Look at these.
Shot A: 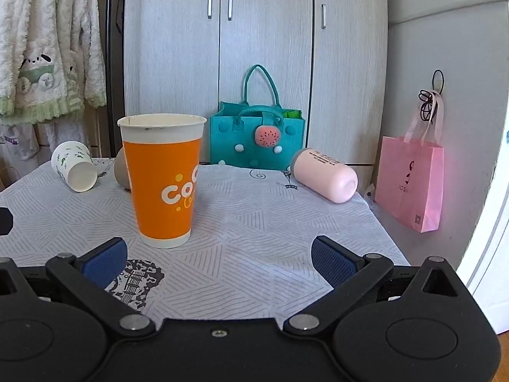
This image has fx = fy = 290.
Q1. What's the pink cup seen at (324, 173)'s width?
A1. 0.06m

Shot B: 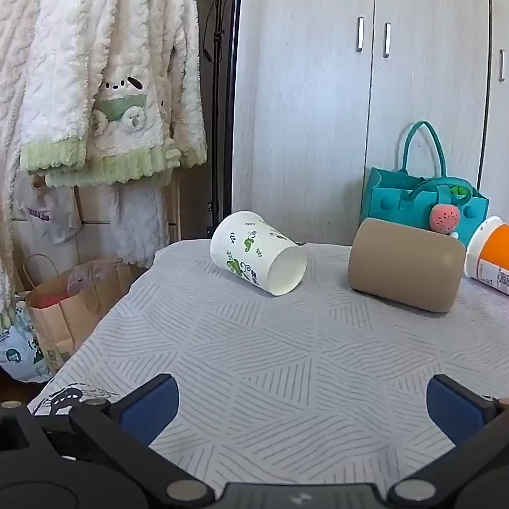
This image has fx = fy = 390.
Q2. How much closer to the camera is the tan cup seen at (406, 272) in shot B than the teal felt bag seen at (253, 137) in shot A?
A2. 0.52m

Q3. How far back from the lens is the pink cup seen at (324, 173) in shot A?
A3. 0.42m

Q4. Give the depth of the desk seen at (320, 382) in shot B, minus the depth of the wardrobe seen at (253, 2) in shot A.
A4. -0.65m

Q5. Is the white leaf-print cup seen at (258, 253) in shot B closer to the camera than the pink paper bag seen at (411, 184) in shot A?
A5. Yes

